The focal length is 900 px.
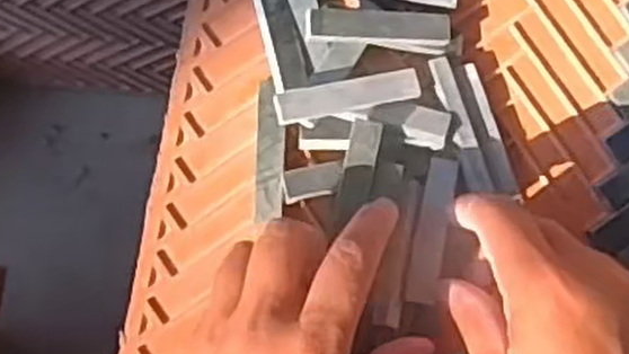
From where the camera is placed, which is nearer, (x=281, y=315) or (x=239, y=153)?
(x=281, y=315)

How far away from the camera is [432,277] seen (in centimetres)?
37.9

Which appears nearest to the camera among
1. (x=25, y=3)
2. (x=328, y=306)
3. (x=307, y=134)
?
(x=328, y=306)

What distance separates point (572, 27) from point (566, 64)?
0.017 m

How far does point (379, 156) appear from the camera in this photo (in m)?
0.374

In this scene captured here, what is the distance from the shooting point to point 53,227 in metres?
0.862

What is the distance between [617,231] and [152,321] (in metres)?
0.204

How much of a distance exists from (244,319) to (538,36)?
7.14 inches

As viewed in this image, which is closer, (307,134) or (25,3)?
(307,134)

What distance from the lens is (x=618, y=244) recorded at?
38.5 centimetres

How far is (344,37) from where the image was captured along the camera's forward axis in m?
0.375

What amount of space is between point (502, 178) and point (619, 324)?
0.092 meters

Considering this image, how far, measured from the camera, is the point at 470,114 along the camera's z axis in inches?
15.17

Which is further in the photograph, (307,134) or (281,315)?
(307,134)

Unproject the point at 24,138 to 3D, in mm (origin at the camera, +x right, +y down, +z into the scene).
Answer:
(-276, -37, 859)

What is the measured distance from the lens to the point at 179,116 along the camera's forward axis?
15.66 inches

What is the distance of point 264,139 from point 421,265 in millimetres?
86

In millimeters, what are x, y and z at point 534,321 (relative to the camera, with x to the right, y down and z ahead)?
(76, 50, 311)

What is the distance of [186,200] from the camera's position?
398mm

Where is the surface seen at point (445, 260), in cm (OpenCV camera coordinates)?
(5.5, 3.5, 38.1)

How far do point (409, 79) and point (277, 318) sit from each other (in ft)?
0.391

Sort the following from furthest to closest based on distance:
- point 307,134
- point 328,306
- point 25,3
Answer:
point 25,3, point 307,134, point 328,306

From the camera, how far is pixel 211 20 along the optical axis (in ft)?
1.308
